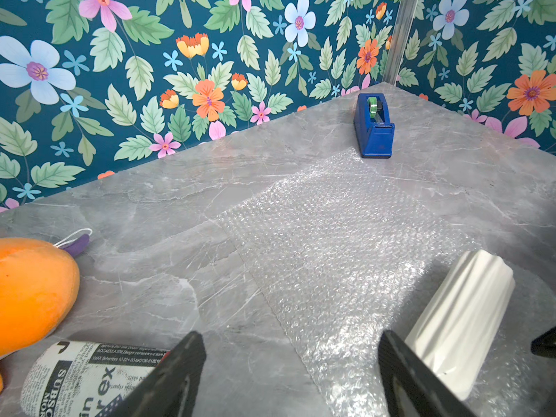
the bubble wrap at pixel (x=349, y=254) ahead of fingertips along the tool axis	8 in
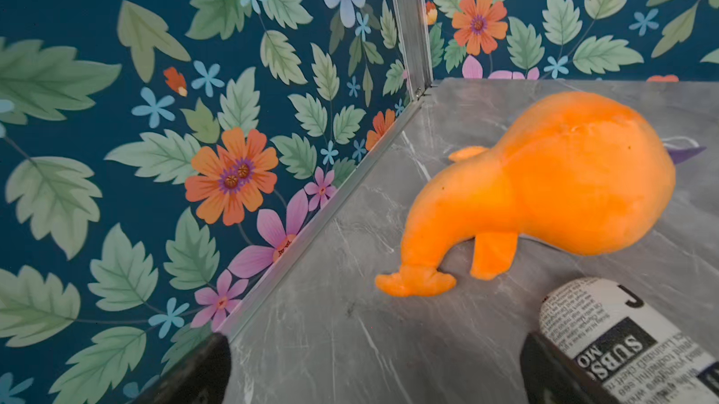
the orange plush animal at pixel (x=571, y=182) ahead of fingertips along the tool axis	4 in
